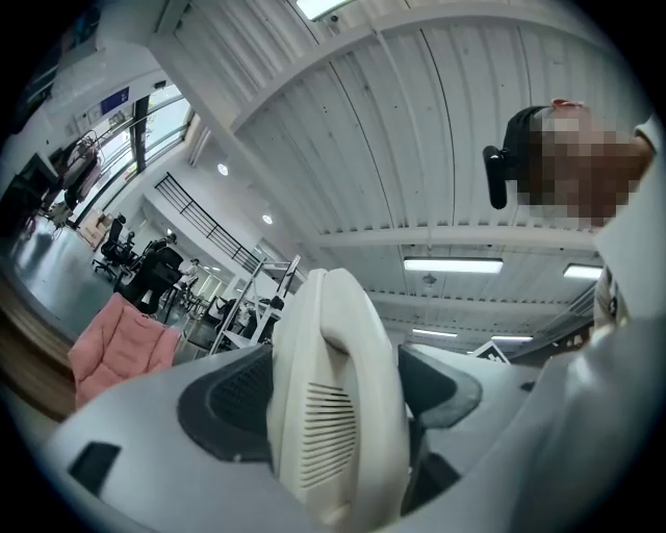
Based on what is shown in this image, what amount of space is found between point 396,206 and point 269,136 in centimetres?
167.8

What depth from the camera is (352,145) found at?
1275mm

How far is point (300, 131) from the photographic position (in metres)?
1.288

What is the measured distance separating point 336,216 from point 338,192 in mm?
394

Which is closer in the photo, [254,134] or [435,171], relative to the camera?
[435,171]

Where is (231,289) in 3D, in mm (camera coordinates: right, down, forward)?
(-4397, 1006, 6011)

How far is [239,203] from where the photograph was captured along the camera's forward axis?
20.092 feet

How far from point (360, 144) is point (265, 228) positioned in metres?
6.854

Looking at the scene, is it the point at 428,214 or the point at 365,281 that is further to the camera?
the point at 365,281

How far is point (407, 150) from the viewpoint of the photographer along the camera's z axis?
1136mm

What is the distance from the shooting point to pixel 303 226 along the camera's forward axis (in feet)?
7.405

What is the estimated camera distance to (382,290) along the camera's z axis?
3.544 metres

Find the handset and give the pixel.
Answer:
[338,416]

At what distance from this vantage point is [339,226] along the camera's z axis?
2302 millimetres

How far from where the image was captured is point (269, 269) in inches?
69.82

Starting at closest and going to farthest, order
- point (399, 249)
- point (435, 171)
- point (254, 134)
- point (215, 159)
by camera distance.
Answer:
point (435, 171), point (254, 134), point (399, 249), point (215, 159)

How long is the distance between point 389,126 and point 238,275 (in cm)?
742.7

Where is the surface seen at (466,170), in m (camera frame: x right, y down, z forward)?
(1.198, -0.872, 1.031)
